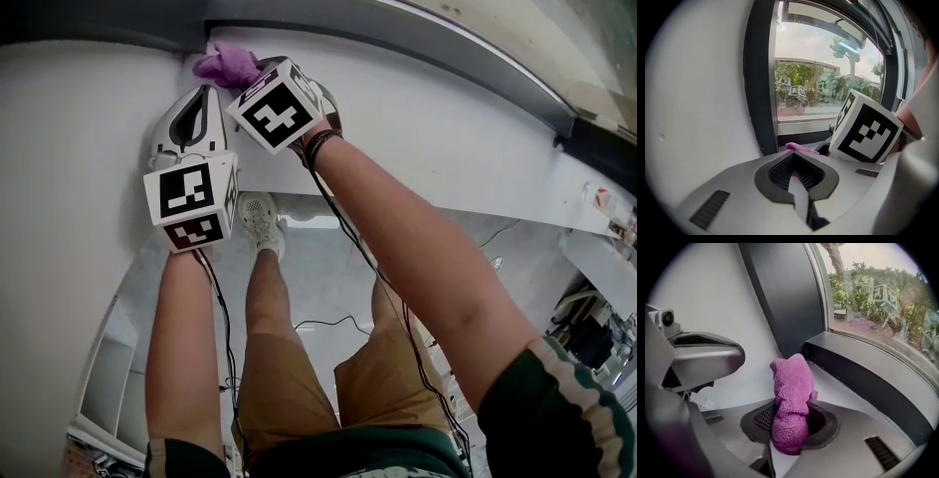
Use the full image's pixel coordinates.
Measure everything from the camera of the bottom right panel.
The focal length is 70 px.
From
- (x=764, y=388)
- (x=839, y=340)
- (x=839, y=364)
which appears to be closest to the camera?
(x=839, y=364)

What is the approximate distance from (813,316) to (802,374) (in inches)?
4.64

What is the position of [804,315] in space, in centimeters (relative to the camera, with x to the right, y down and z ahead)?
(2.4, -8.6, 11.4)

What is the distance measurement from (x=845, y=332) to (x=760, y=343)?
19.1 cm

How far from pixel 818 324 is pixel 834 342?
2.30 inches

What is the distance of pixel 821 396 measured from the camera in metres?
0.103

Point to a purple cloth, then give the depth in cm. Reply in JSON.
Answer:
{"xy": [790, 399], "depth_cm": 6.3}

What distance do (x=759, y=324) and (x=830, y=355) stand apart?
0.142m

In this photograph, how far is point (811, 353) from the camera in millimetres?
144

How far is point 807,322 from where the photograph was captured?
0.124 m

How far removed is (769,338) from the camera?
144 millimetres

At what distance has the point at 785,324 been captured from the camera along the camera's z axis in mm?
105

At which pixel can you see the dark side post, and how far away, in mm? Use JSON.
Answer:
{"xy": [787, 303], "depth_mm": 89}

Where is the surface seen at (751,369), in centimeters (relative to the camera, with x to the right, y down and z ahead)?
(-9.7, 1.8, 15.2)

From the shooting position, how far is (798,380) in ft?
0.268

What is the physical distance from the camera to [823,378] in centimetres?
12.4

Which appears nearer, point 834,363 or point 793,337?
point 834,363

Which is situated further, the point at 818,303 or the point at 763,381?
the point at 763,381

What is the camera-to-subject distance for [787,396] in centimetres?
6.6
